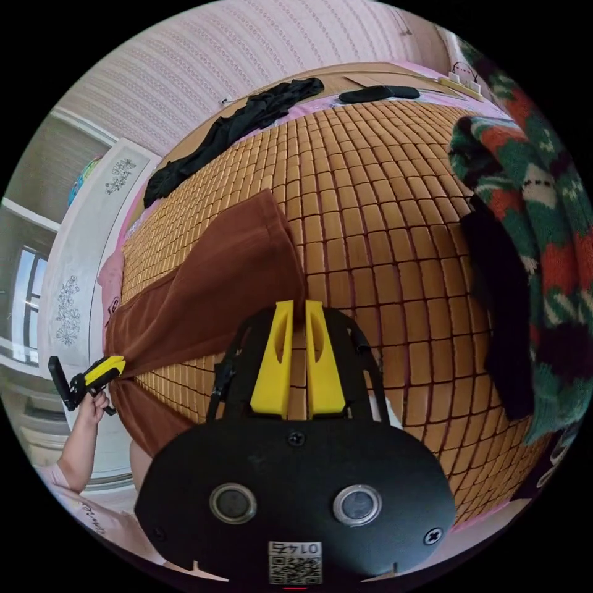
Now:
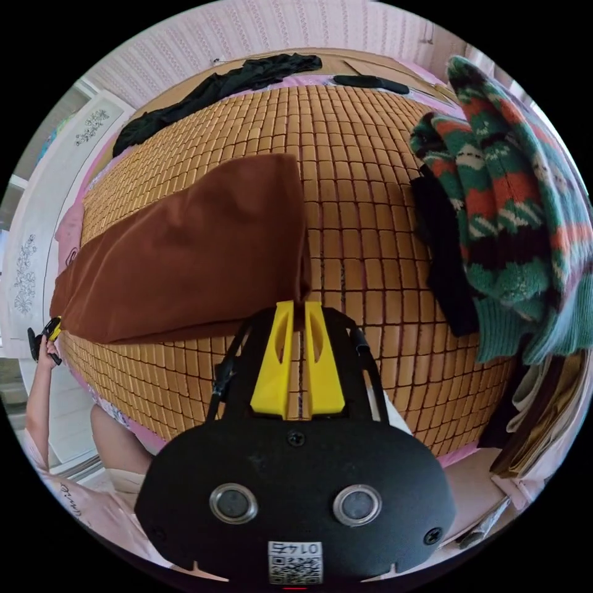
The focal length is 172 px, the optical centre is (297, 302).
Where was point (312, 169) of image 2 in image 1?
[336, 223]
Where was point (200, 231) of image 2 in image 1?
[219, 310]
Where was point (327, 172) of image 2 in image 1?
[355, 224]
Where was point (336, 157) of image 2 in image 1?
[362, 200]
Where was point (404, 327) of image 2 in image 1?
[451, 422]
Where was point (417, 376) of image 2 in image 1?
[458, 466]
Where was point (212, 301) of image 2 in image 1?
hidden
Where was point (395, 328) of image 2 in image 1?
[440, 425]
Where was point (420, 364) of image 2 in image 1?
[464, 454]
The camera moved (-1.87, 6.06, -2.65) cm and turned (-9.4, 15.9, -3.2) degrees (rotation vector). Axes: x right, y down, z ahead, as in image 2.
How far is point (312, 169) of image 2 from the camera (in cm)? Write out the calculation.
Same point in image 1: (336, 223)
Lens distortion: too large to triangulate
Estimated depth ≈ 17.8 cm
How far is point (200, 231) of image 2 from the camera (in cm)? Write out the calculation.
Same point in image 1: (219, 310)
Lens distortion: too large to triangulate
Estimated depth ≈ 18.1 cm
